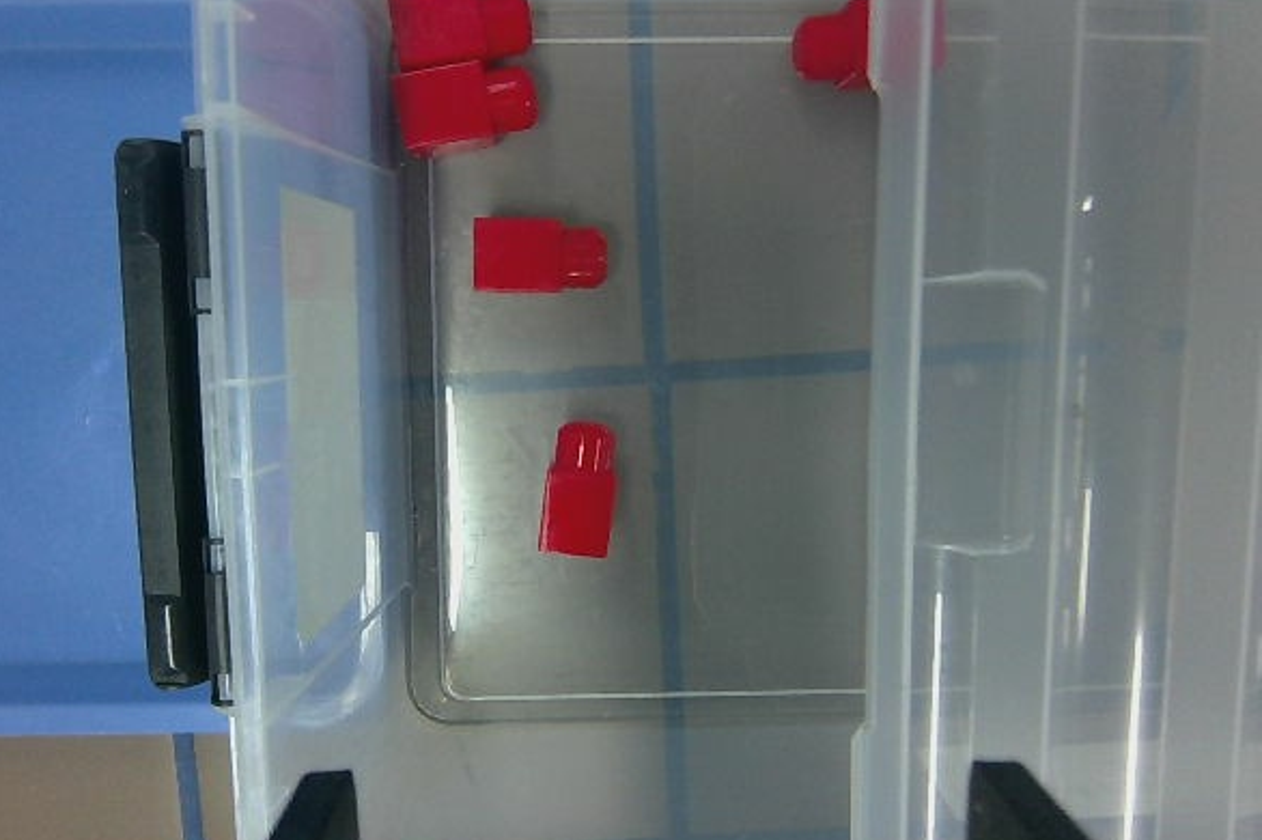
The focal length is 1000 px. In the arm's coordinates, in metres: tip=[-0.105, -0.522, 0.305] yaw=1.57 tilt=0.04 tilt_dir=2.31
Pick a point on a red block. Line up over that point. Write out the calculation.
Red block: pixel (446, 24)
Spot straight below the gripper: (594, 500)
Gap right in the picture ≈ -0.058 m
Gap up in the picture ≈ 0.202 m
Picture right, in the arm's axes = (cos(yaw), sin(yaw)) = (cos(1.57), sin(1.57)) = (0.001, 1.000)
Picture up, in the arm's axes = (-sin(yaw), cos(yaw)) = (-1.000, 0.001)
Move = gap right × picture right + gap up × picture up = -0.058 × (0.001, 1.000) + 0.202 × (-1.000, 0.001) = (-0.202, -0.058) m
Target = tip + move = (-0.105, -0.522) + (-0.202, -0.058) = (-0.307, -0.580) m
Distance to move = √((-0.202)² + (-0.058)²) = 0.210 m
Lined up before moving (within 0.02 m)? 0.210 ≥ 0.02, so no
